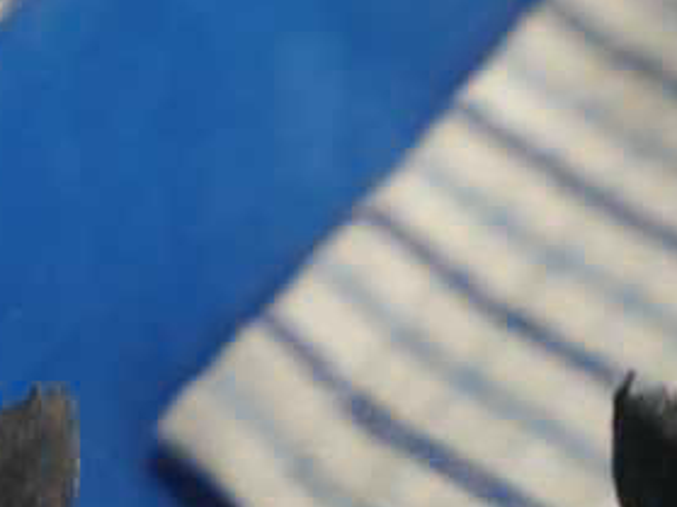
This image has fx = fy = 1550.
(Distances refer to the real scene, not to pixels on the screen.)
point 586,479 to point 629,318 dist:
0.030 meters
viewer distance to point 268,195:
0.264 meters
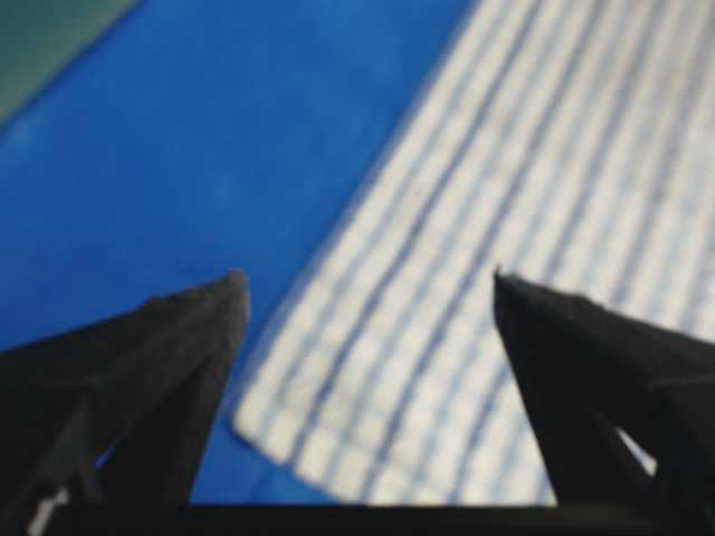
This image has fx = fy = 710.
point 655,87 to point 408,124 dist:
0.115 meters
viewer distance to point 402,486:
0.247 meters
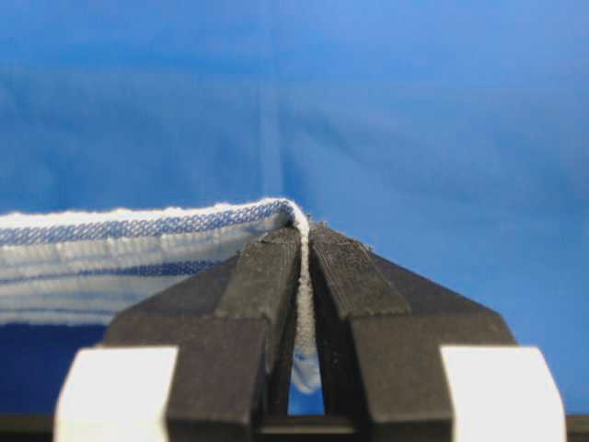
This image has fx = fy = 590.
point 543,123 to point 206,136 dist:
0.194 meters
viewer distance to point 43,351:
0.247 meters
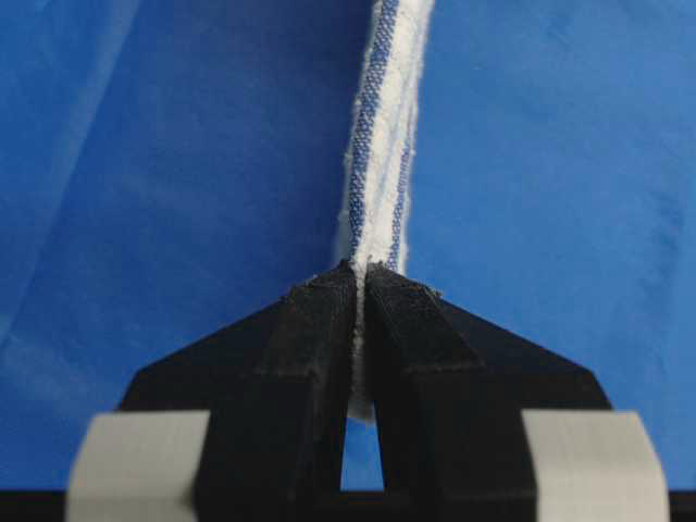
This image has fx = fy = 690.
point 188,30 to point 327,224 dist:
0.107 meters
viewer distance to point 327,224:
0.292 meters
